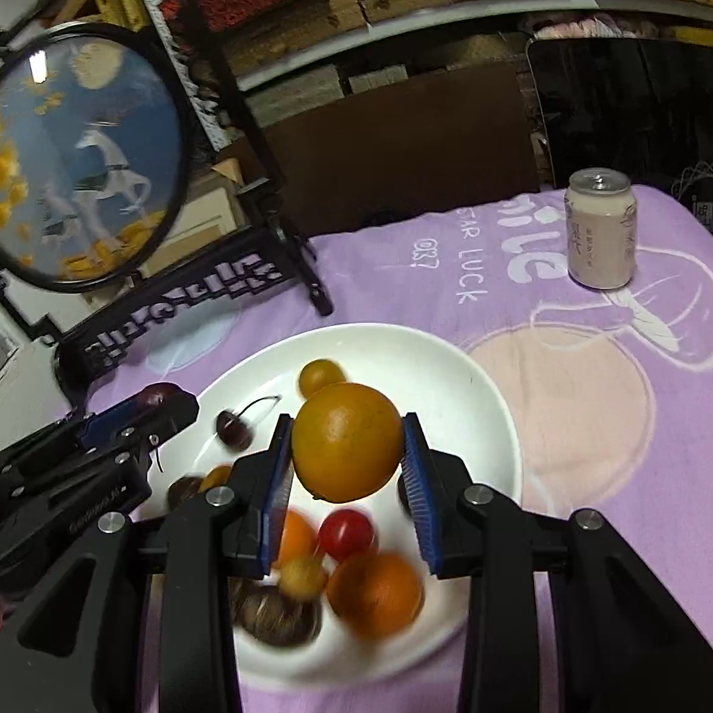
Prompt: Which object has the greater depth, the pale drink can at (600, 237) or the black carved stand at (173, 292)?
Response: The black carved stand.

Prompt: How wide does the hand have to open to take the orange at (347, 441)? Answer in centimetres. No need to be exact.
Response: ~3 centimetres.

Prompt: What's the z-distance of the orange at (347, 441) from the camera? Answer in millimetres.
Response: ~98 millimetres.

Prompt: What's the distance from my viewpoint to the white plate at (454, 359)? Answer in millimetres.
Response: ~234 millimetres.

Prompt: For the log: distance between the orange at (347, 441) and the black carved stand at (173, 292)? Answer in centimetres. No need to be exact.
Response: ~39 centimetres.

